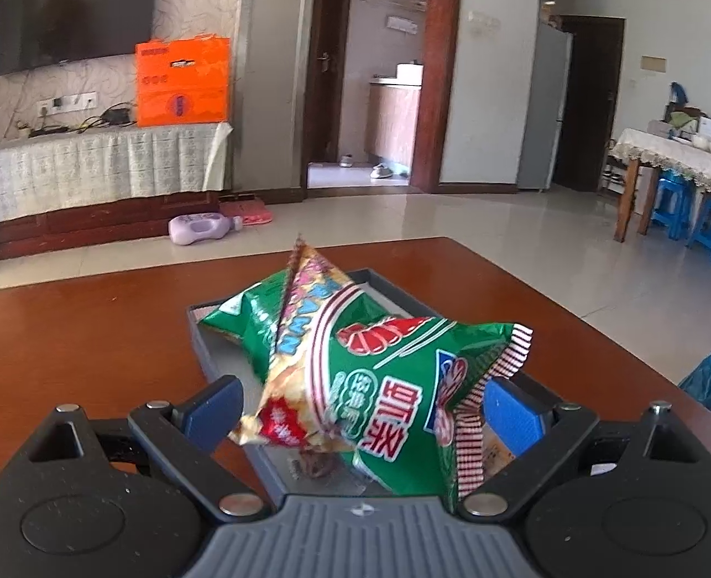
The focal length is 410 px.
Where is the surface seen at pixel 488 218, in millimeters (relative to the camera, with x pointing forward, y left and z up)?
(2423, -814, 431)

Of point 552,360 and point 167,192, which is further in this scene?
point 167,192

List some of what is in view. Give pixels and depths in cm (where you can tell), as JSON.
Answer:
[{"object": "puffy green snack bag", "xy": [393, 375], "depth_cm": 16.5}, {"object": "shallow rectangular tray", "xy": [200, 348]}]

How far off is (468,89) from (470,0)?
0.672 metres

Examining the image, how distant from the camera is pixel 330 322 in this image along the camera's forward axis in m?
0.178

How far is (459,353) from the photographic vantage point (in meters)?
0.180

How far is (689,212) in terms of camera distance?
271.9cm

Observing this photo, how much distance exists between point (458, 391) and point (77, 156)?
1.813m

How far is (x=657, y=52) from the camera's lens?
9.379 ft

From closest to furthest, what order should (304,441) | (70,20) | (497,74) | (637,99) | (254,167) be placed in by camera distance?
(304,441), (70,20), (254,167), (497,74), (637,99)

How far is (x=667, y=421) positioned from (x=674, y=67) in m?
4.683

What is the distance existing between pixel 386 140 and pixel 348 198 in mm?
1182

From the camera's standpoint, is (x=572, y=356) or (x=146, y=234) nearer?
(x=572, y=356)

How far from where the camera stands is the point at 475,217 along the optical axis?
239.9 centimetres

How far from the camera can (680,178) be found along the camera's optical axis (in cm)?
264.0

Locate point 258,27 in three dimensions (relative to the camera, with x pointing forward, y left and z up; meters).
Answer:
(1.803, 0.514, 1.361)

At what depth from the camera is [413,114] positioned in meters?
3.042

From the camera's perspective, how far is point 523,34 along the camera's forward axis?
100.81 inches
